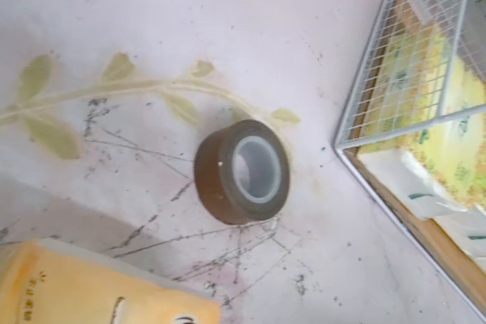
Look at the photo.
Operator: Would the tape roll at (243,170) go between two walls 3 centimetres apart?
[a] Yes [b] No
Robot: b
